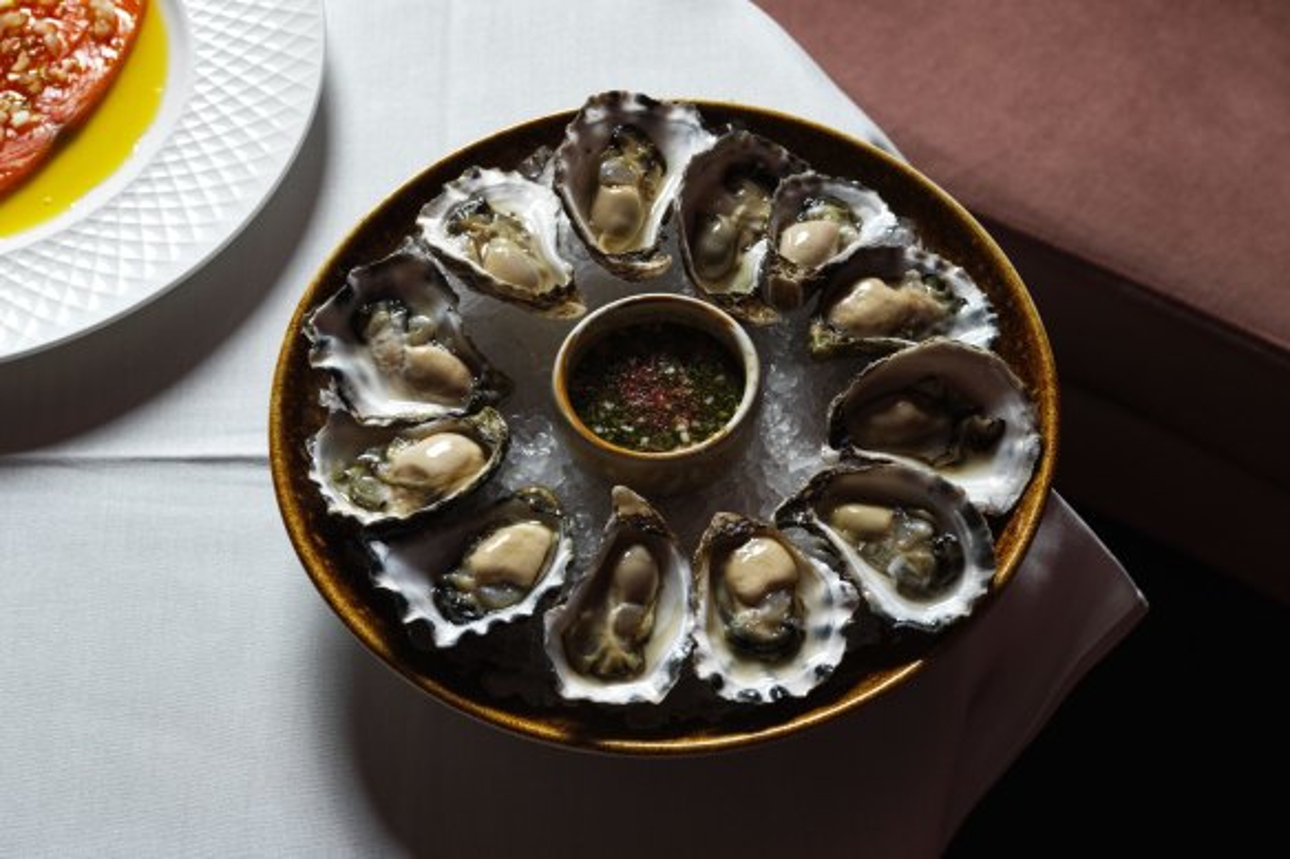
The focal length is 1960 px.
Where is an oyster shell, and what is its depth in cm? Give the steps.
Pixel: (626, 612)
Edge pixels: (601, 703), (650, 506)
Size in pixels = sqrt((650 - 601)**2 + (703 - 506)**2) = 203 px
True size ~ 7.6 cm
Distance = focal length * true size / size in pixels = 1960 * 7.6 / 203 = 73.4 cm
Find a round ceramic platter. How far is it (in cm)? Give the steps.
Pixel: (615, 725)
Edge pixels: (303, 559), (1045, 341)
Size in pixels = sqrt((1045 - 303)**2 + (559 - 341)**2) = 773 px
True size ~ 30.0 cm
Distance = focal length * true size / size in pixels = 1960 * 30.0 / 773 = 76.1 cm
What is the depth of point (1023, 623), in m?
0.81
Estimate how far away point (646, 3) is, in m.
0.96
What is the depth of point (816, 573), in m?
0.74
